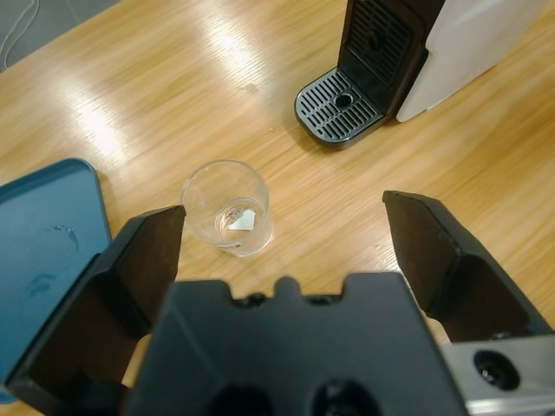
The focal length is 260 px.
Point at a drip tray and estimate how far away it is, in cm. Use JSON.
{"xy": [332, 107], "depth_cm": 28.4}
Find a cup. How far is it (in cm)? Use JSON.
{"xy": [226, 195], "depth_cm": 28.8}
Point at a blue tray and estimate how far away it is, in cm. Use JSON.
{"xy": [55, 229], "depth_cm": 28.9}
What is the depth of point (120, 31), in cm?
36.7
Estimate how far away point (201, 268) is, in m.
0.27
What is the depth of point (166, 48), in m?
0.35
